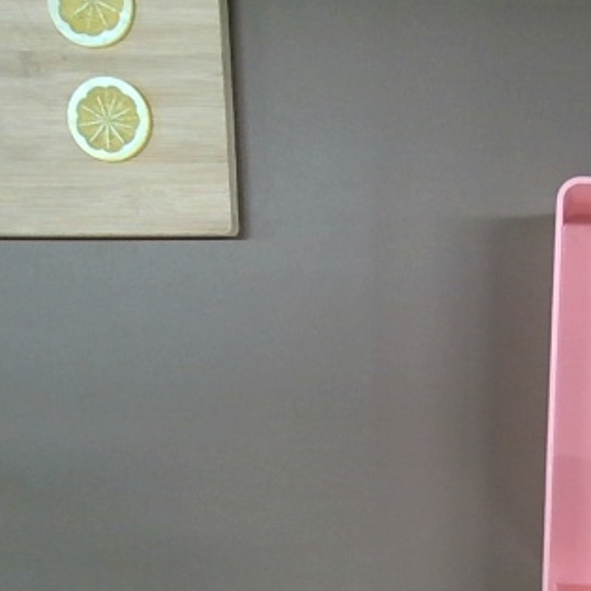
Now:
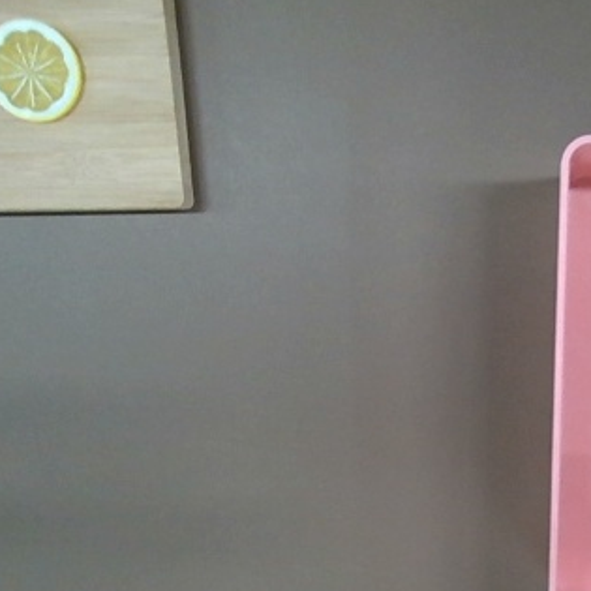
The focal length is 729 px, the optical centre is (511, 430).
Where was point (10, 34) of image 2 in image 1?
[92, 89]
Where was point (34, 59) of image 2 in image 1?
[111, 109]
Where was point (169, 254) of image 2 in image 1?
[215, 275]
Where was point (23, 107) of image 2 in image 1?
[99, 149]
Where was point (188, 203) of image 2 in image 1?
[234, 231]
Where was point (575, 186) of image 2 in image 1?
[568, 221]
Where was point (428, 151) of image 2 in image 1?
[443, 190]
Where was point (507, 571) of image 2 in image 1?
[506, 562]
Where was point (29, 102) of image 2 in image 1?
[104, 144]
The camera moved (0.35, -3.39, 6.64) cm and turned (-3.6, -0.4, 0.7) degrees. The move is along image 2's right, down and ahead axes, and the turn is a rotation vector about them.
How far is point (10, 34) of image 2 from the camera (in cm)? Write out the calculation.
Match in image 1: (92, 89)
Lens distortion: too large to triangulate
Depth ~ 44.7 cm
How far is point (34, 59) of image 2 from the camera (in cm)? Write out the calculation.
Match in image 1: (111, 109)
Lens distortion: too large to triangulate
Depth ~ 45.0 cm
